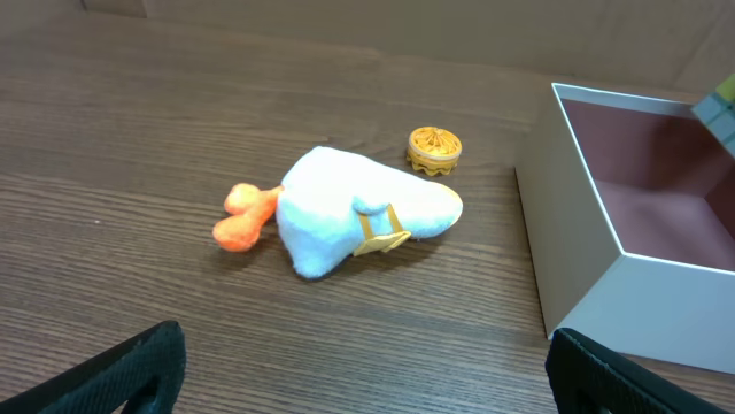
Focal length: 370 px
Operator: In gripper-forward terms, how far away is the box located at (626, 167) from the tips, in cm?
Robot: 27.1
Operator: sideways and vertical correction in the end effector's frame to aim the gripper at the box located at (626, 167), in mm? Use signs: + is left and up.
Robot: -251, -51
